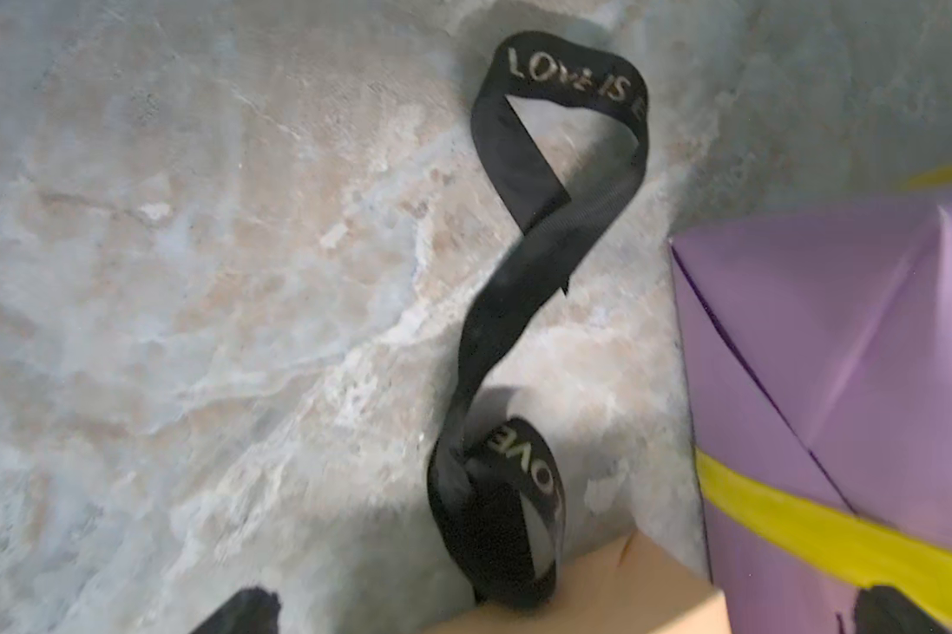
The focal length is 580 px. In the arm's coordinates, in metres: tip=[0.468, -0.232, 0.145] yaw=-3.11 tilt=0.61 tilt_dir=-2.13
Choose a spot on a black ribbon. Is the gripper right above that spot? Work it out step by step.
Black ribbon: at (491, 481)
Spot straight below the gripper: (437, 436)
Error right in the image ≈ 0.019 m
Error up in the image ≈ -0.016 m
Image right, in the arm's axes = (cos(yaw), sin(yaw)) = (cos(-3.11), sin(-3.11)) = (-1.000, -0.032)
Image up, in the arm's axes = (-sin(yaw), cos(yaw)) = (0.032, -1.000)
Move = error right · image right + error up · image up = 0.019 · (-1.000, -0.032) + (-0.016) · (0.032, -1.000) = (-0.020, 0.015) m
Goal = tip + move = (0.468, -0.232) + (-0.020, 0.015) = (0.448, -0.217) m
Distance to move = √((-0.020)² + 0.015²) = 0.025 m
Lined up (within 0.02 m)? 0.025 ≥ 0.02, so no
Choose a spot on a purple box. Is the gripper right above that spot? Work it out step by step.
Purple box: at (948, 366)
Spot straight below the gripper: (437, 436)
Error right in the image ≈ 0.101 m
Error up in the image ≈ 0.032 m
Image right, in the arm's axes = (cos(yaw), sin(yaw)) = (cos(-3.11), sin(-3.11)) = (-1.000, -0.032)
Image up, in the arm's axes = (-sin(yaw), cos(yaw)) = (0.032, -1.000)
Move = error right · image right + error up · image up = 0.101 · (-1.000, -0.032) + 0.032 · (0.032, -1.000) = (-0.100, -0.035) m
Goal = tip + move = (0.468, -0.232) + (-0.100, -0.035) = (0.368, -0.267) m
Distance to move = √((-0.100)² + (-0.035)²) = 0.106 m
Lined up (within 0.02 m)? 0.106 ≥ 0.02, so no
